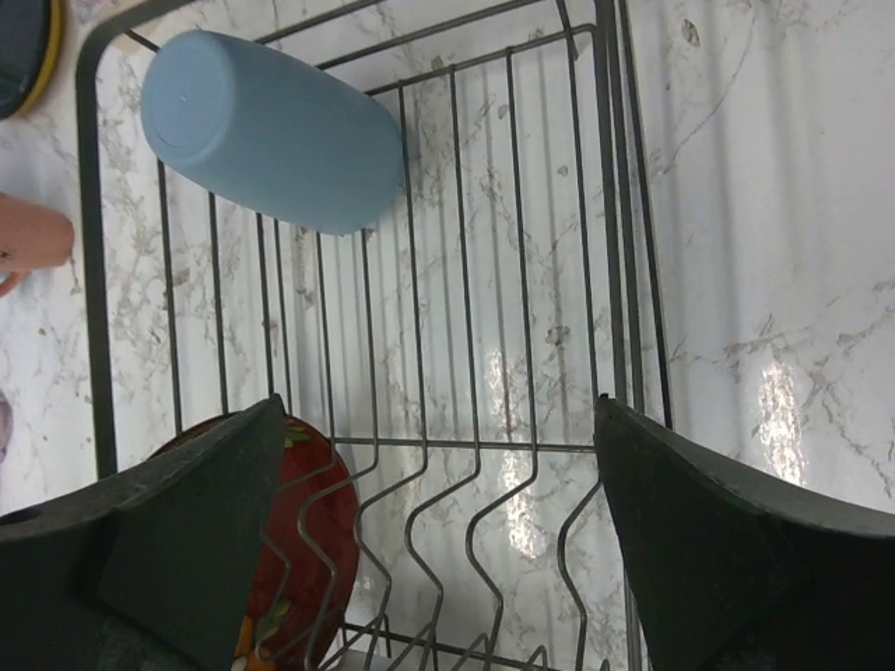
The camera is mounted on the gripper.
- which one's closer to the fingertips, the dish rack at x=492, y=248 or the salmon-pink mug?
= dish rack
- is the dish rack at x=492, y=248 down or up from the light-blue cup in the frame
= down
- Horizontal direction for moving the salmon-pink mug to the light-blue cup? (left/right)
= right
